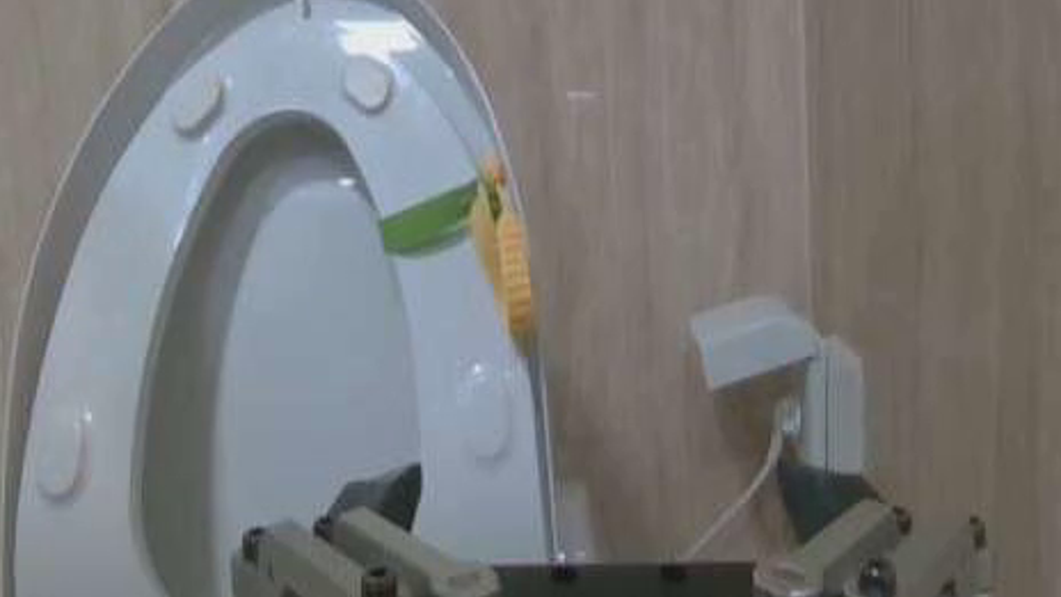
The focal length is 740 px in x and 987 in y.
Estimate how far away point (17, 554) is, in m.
0.509
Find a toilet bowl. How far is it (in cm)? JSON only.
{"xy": [264, 321], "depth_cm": 57.8}
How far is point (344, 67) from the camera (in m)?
0.564
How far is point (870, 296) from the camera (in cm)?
68.4
